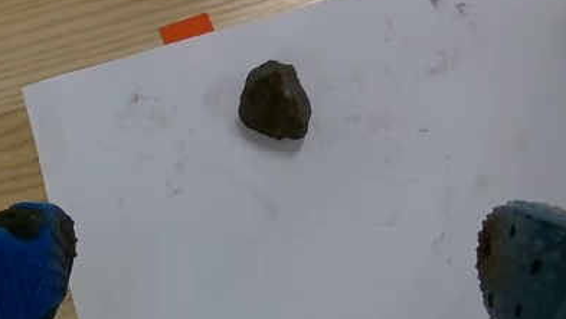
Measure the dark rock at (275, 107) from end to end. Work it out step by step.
Physical size: about 2.5 cm
Edge pixels: (269, 135), (286, 65)
Size in pixels = sqrt((286 - 269)^2 + (135 - 65)^2) = 72 px
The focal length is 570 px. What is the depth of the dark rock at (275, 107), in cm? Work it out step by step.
Depth = focal length * physical size / size in pixels = 570 * 2.5 / 72 = 19.8 cm
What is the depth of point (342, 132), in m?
0.21
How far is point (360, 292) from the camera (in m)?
0.21
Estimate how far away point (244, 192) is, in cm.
21.3
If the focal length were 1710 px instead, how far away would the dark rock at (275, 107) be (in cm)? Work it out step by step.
Depth = focal length * physical size / size in pixels = 1710 * 2.5 / 72 = 59.4 cm
